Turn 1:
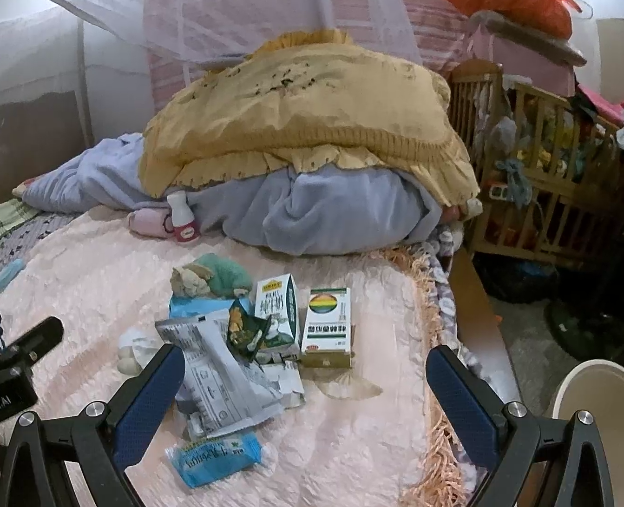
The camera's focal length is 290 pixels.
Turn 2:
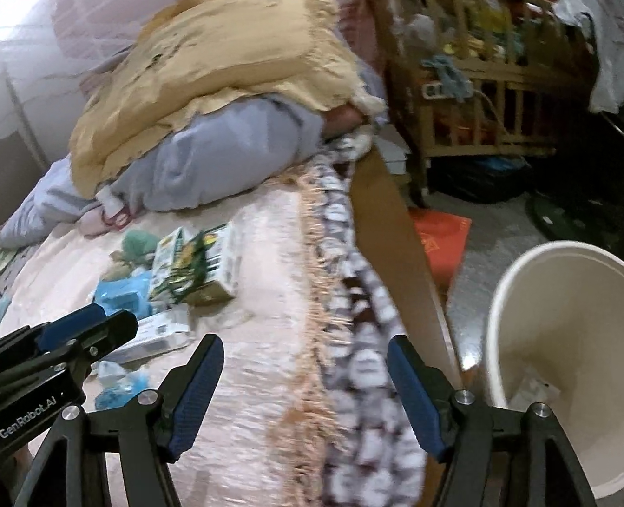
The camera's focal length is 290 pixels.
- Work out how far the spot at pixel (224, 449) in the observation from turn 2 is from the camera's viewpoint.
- 166 mm.
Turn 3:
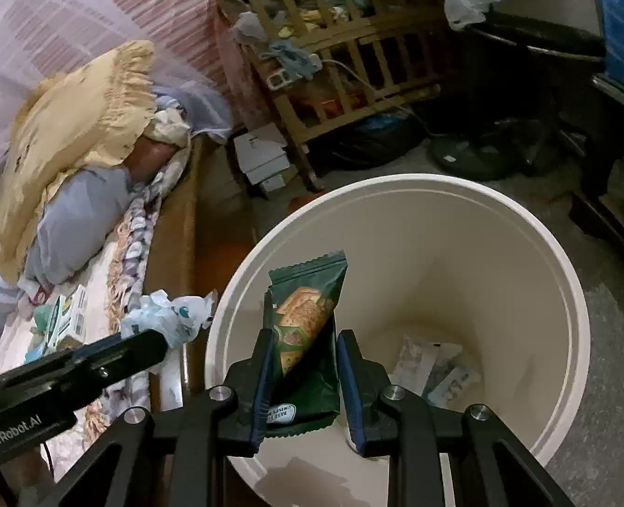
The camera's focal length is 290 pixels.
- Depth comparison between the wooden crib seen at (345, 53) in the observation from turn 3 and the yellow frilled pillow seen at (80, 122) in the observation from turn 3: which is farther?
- The wooden crib.
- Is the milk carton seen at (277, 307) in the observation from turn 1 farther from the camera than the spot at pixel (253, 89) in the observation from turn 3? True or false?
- False.
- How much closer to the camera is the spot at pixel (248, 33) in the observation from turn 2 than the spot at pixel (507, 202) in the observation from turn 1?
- 459 mm.
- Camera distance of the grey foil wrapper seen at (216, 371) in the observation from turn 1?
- 224 mm.
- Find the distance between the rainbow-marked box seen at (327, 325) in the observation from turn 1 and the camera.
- 308 mm.
